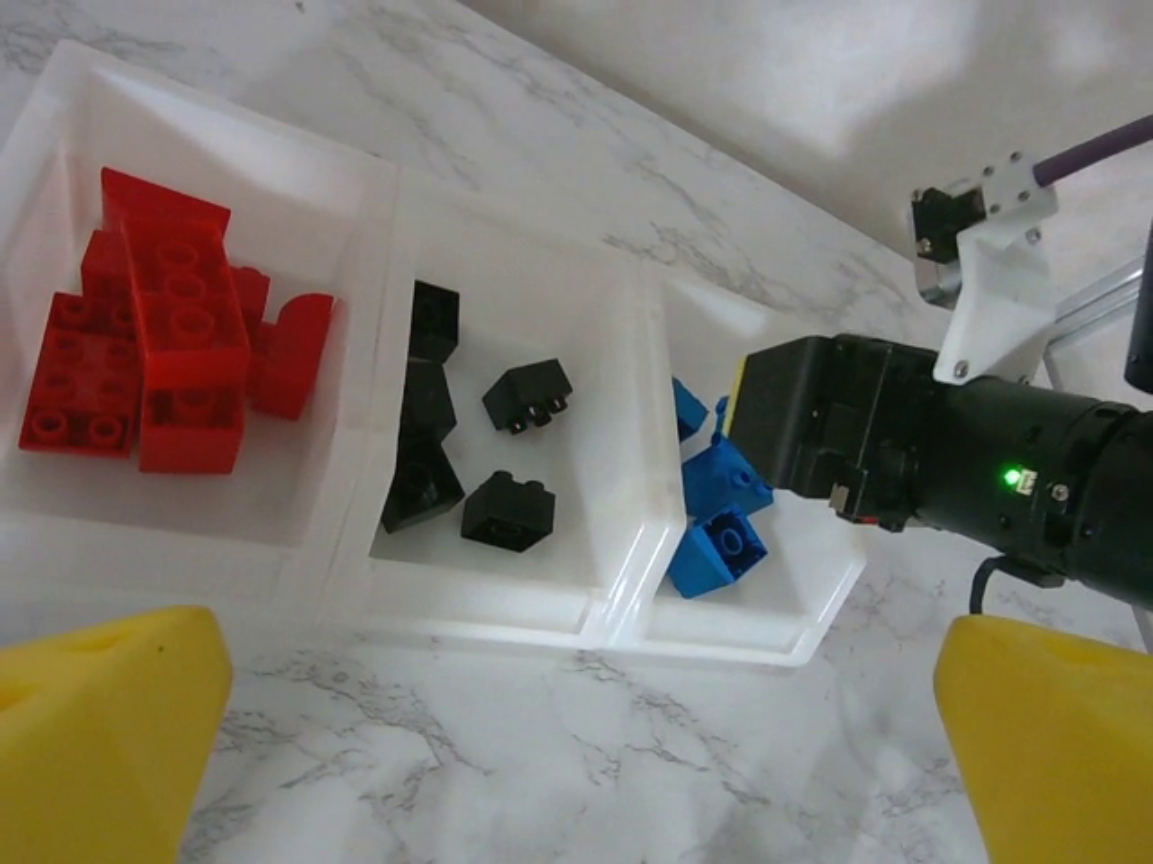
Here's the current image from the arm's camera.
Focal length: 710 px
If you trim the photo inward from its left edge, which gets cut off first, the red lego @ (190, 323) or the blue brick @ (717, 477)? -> The red lego
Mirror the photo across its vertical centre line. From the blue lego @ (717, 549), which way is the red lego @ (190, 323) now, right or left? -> Right
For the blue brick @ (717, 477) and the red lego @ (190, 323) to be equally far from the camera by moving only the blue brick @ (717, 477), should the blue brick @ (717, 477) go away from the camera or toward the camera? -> Toward the camera
